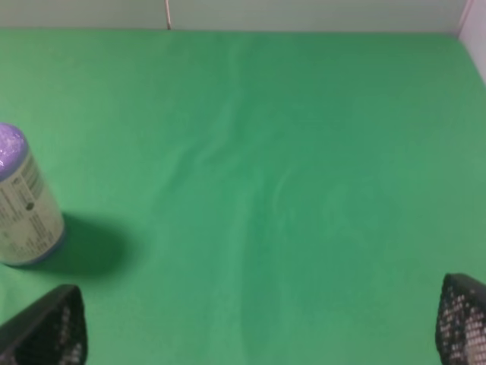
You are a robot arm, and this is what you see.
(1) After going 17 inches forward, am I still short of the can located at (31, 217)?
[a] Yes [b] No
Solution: b
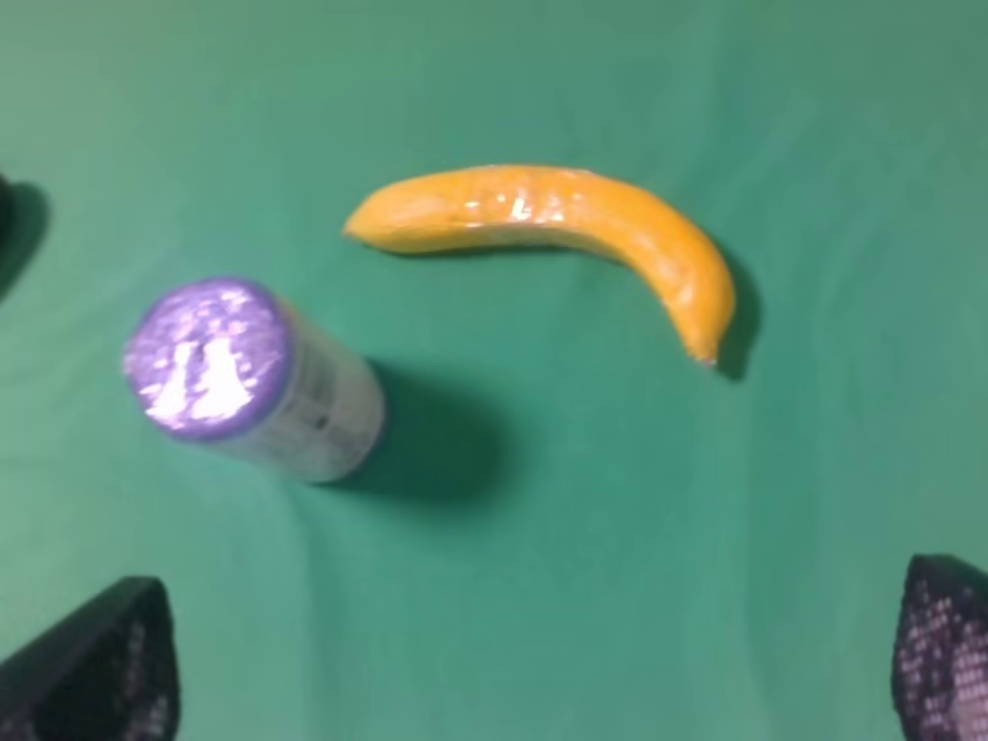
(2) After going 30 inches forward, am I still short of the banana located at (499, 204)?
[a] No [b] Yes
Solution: a
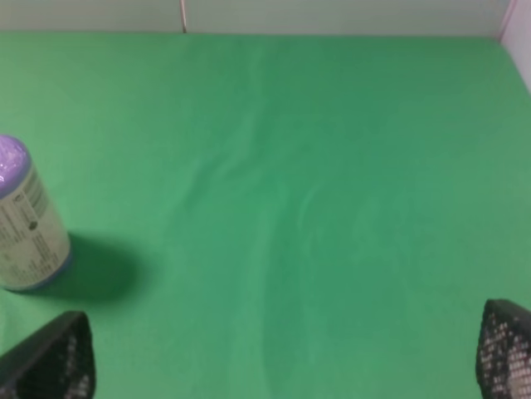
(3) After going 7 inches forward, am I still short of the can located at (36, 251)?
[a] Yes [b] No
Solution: a
